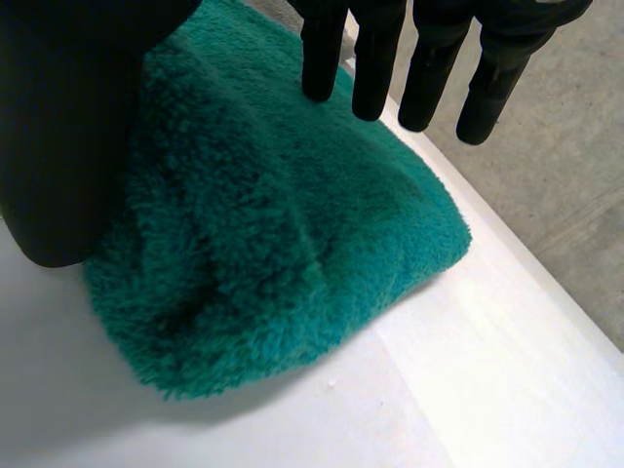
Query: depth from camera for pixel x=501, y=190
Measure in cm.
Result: It's 64.5 centimetres away.
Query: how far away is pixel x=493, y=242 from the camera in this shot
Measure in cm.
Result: Roughly 42.4 centimetres.
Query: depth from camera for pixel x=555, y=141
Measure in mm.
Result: Pixel x=555, y=141 sits about 598 millimetres away.
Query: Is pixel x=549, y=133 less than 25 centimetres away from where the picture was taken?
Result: no
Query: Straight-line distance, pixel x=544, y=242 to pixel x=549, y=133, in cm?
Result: ~17.4 centimetres
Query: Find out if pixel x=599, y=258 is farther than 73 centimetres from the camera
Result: no
